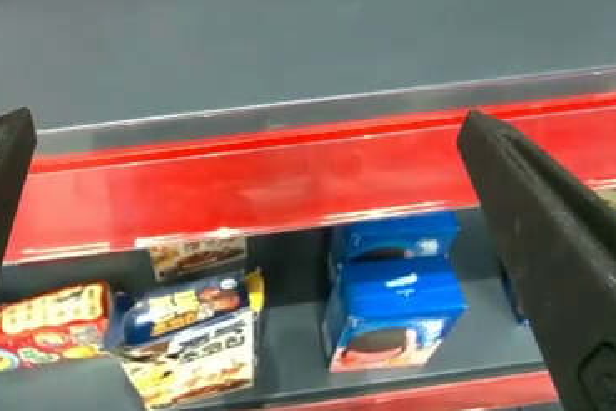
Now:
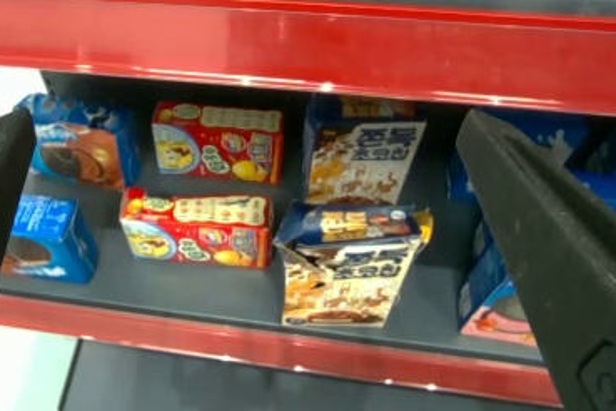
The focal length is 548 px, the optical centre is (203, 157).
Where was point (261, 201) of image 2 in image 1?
[96, 289]
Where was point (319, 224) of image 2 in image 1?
[148, 315]
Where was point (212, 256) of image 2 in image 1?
[61, 355]
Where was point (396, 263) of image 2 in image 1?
[238, 333]
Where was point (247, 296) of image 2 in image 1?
[110, 387]
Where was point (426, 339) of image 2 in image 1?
[297, 388]
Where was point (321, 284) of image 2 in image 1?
[169, 372]
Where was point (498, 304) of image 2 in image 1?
[354, 343]
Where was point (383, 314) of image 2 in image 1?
[247, 377]
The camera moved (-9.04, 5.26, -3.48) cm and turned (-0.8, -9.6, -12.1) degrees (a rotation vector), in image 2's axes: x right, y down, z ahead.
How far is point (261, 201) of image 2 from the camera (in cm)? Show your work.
In image 1: (96, 289)
Lens distortion: small
Corrected for the turn = (96, 289) rotated by (0.8, 9.6, 12.1) degrees = (165, 263)
Parallax in x = 165 - 261 = -96 px
Pixels from centre = 165 - 203 = -38 px
Depth = (focal length * move right - pixels from centre * move ahead) / parallax = (548 * (-9.04) - (-38) * (-3.48)) / (-96) = (-4953.92 - 132.24) / (-96) = -5086.16 / (-96) = 53.0 cm
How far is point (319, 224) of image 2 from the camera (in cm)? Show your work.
In image 1: (148, 315)
Lens distortion: small
Corrected for the turn = (148, 315) rotated by (0.8, 9.6, 12.1) degrees = (209, 300)
Parallax in x = 209 - 319 = -110 px
Pixels from centre = 209 - 203 = 6 px
Depth = (focal length * move right - pixels from centre * move ahead) / parallax = (548 * (-9.04) - 6 * (-3.48)) / (-110) = (-4953.92 - (-20.88)) / (-110) = -4933.04 / (-110) = 44.8 cm
